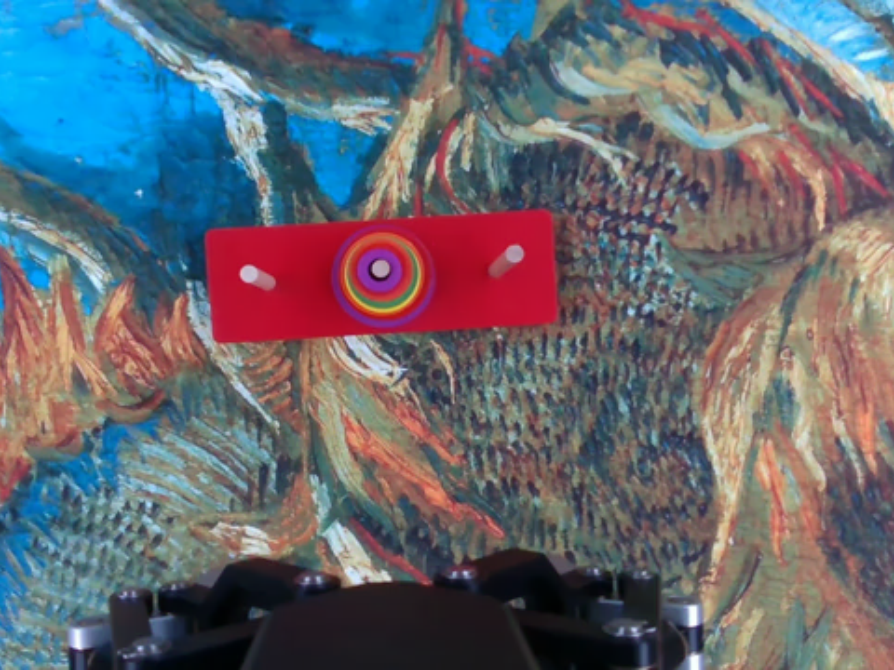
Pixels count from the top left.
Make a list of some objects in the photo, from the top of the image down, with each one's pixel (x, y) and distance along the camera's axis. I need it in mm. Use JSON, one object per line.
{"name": "colorful ring stack", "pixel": [384, 276], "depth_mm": 373}
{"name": "red peg board", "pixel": [272, 281], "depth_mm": 427}

